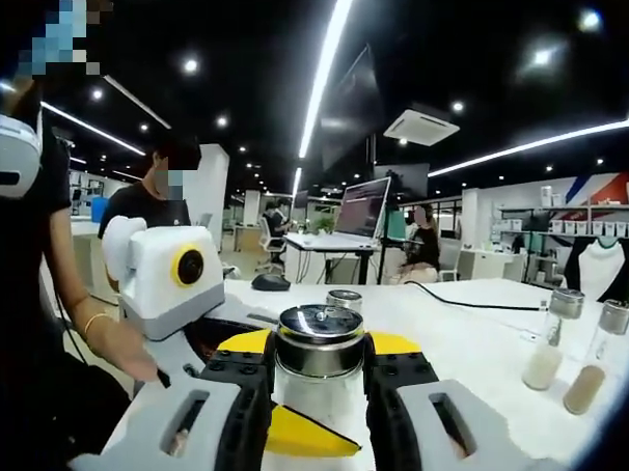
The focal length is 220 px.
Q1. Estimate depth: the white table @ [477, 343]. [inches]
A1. 10

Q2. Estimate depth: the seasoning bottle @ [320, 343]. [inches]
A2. 4

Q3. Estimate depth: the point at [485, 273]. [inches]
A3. 101

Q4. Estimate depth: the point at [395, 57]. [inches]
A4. 67

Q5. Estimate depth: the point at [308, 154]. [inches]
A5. 201

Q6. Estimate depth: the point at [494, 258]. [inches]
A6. 98

